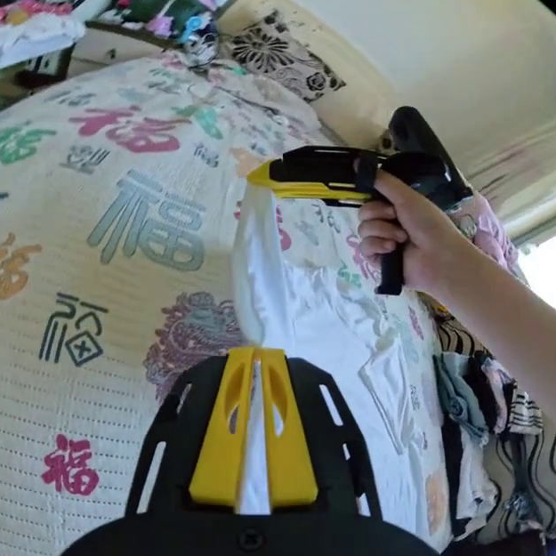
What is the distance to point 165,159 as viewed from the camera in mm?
323

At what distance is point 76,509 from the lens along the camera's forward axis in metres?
0.078

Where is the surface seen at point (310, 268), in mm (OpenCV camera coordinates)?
(49, -16, 389)

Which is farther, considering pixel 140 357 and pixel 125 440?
pixel 140 357

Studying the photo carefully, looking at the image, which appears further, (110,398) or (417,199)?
(417,199)

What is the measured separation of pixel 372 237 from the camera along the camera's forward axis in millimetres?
220

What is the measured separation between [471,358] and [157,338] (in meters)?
0.896

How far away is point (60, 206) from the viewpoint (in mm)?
186

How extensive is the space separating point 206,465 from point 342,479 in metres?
0.040

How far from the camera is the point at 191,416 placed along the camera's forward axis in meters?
0.071

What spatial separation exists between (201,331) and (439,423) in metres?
0.677

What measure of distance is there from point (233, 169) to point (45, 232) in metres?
0.330

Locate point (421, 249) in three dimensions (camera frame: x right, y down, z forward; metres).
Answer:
(0.117, -0.029, 0.192)

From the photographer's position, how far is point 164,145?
33.9 cm

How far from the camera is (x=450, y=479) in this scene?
424 millimetres

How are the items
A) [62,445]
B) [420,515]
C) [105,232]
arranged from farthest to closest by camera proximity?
[420,515] → [105,232] → [62,445]

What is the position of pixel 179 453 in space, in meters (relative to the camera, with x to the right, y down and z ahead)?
(-0.029, 0.050, 0.057)

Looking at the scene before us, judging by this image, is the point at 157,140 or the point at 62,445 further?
the point at 157,140

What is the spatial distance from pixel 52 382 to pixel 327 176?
26.2cm

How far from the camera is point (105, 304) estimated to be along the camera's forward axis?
17.4 cm

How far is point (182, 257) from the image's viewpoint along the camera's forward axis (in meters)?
0.255

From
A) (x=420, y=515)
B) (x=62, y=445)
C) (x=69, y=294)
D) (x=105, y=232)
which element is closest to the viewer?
(x=62, y=445)

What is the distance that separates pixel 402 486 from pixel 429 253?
0.368m
